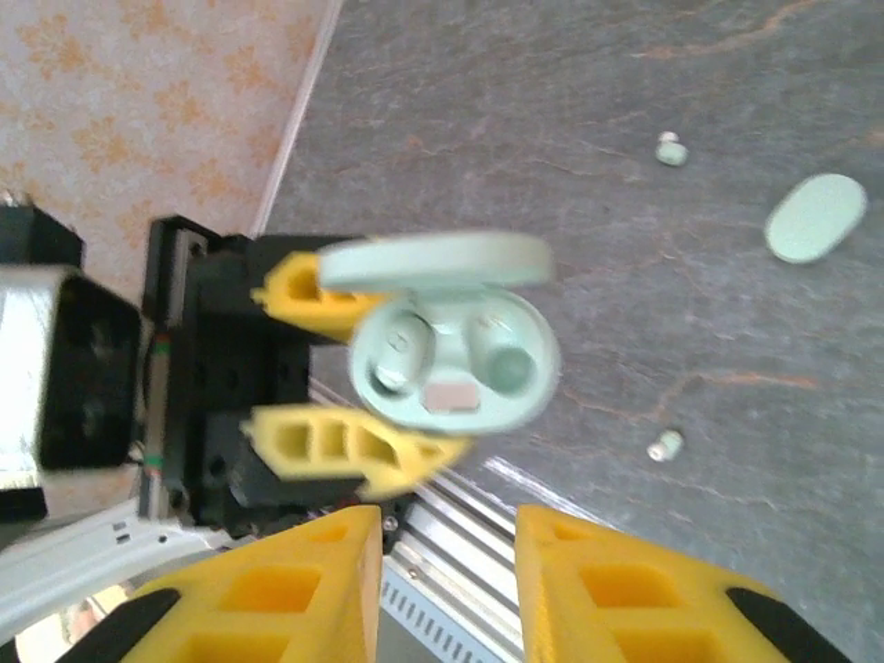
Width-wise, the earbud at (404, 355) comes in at 13 millimetres.
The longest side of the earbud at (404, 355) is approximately 22 millimetres.
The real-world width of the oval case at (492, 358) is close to 57 millimetres.
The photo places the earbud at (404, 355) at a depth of 155 millimetres.
